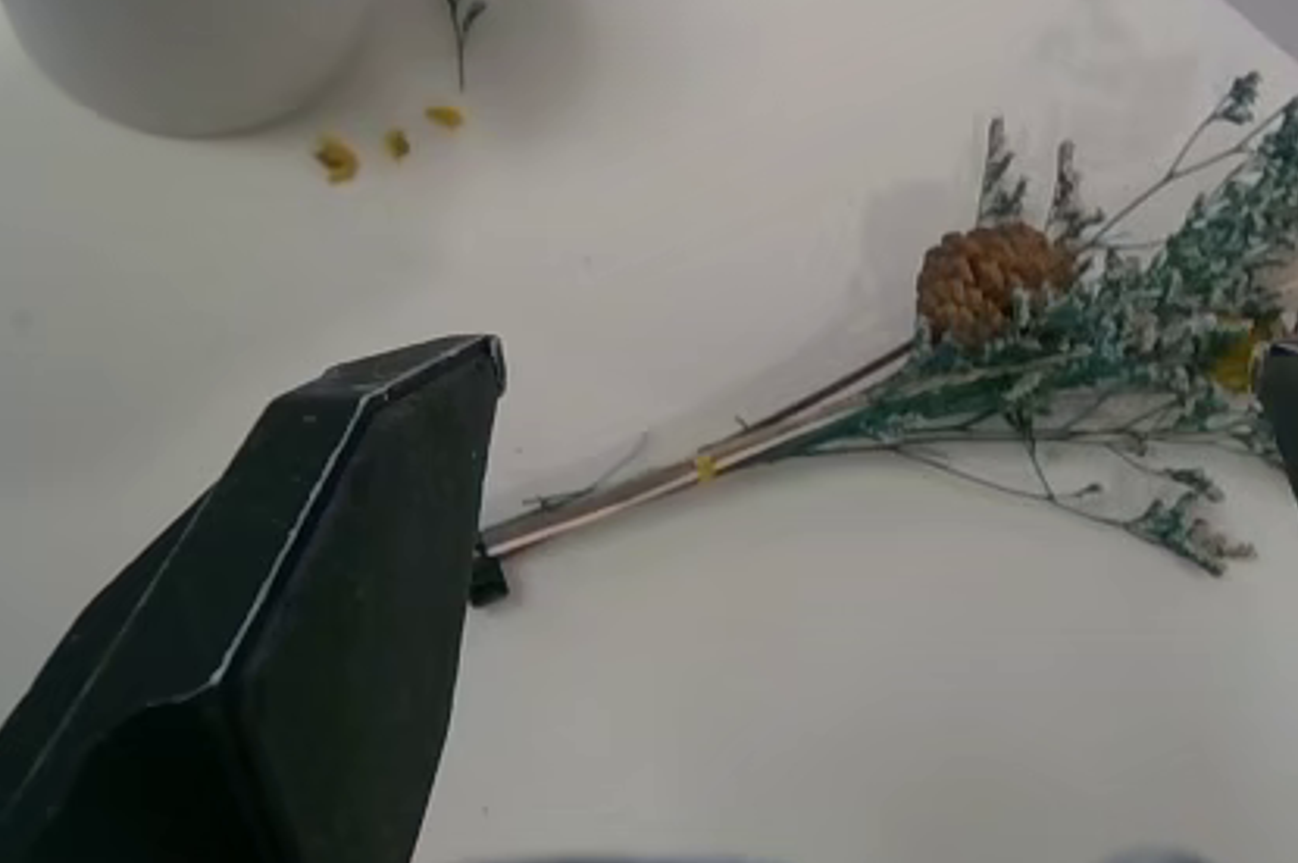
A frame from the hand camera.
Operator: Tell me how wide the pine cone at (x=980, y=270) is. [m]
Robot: Around 0.021 m across.
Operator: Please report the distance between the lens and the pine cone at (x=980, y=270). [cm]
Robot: Estimated at 28.1 cm.
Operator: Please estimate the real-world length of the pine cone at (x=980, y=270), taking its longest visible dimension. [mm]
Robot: It's 35 mm long.
